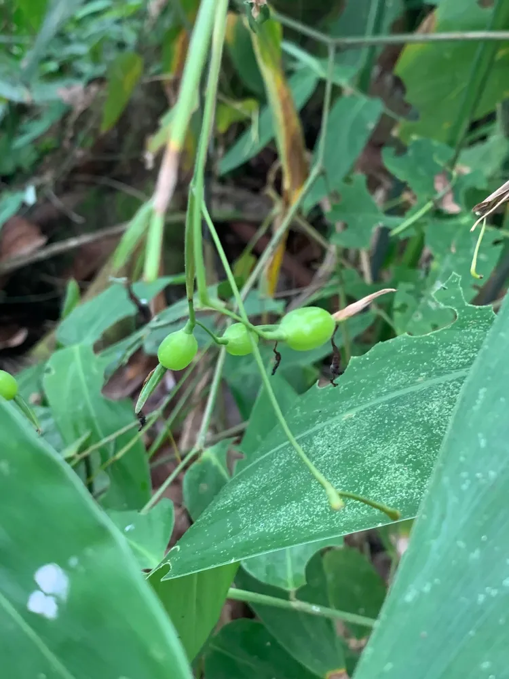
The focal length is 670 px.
distance the broad green leaf located at (344,447) and the unripe green fruit located at (307,328)
A. 4 centimetres B. 13 centimetres C. 2 centimetres D. 7 centimetres
A. 4 centimetres
distance the cluster of green berries located at (239,337) and the curved plant stem located at (275,406)
Round it.
2 centimetres.
width of the unripe green fruit located at (307,328)? Round it.
1 centimetre.
